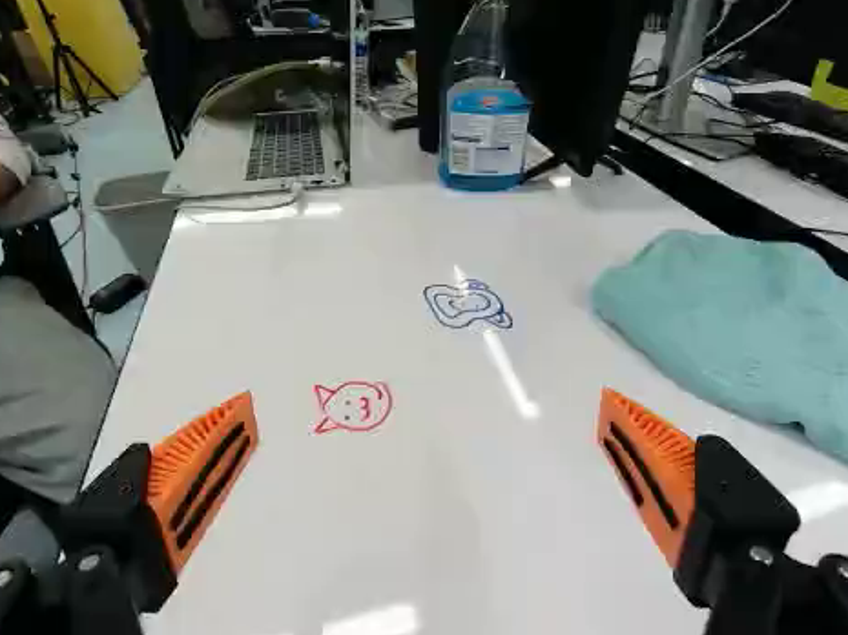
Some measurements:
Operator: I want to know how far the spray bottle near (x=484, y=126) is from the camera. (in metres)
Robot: Looks like 0.509 metres.
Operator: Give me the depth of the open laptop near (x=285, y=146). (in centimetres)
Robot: About 63.1 centimetres from the camera.
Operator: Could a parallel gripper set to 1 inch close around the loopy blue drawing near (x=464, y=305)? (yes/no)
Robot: No
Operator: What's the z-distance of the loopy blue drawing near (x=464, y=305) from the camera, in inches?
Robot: 15.0 inches from the camera.
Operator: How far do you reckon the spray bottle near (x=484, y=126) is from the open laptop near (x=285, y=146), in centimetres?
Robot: Roughly 29.8 centimetres.
